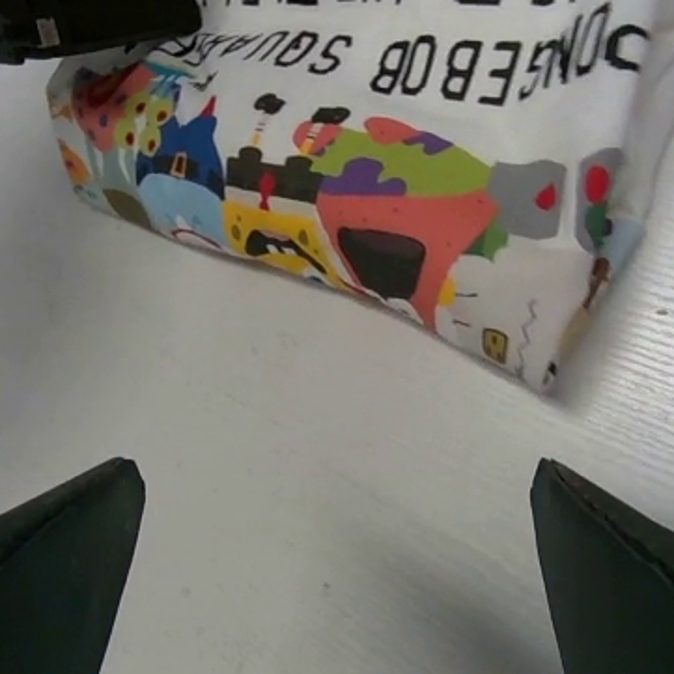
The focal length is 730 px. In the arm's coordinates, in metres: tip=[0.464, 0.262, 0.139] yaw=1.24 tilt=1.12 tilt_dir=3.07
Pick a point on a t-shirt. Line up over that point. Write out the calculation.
T-shirt: at (422, 126)
Going straight down, the gripper lands at: (508, 499)
Offset right in the image ~ -0.014 m
Offset up in the image ~ 0.124 m
Image right, in the arm's axes = (cos(yaw), sin(yaw)) = (cos(1.24), sin(1.24)) = (0.325, 0.946)
Image up, in the arm's axes = (-sin(yaw), cos(yaw)) = (-0.946, 0.325)
Move = offset right * image right + offset up * image up = -0.014 * (0.325, 0.946) + 0.124 * (-0.946, 0.325) = (-0.122, 0.027) m
Target = tip + move = (0.464, 0.262) + (-0.122, 0.027) = (0.342, 0.289) m
Distance to move = sqrt((-0.122)**2 + 0.027**2) = 0.125 m
Lined up before the move (within 0.02 m)? 0.125 >= 0.02, so no
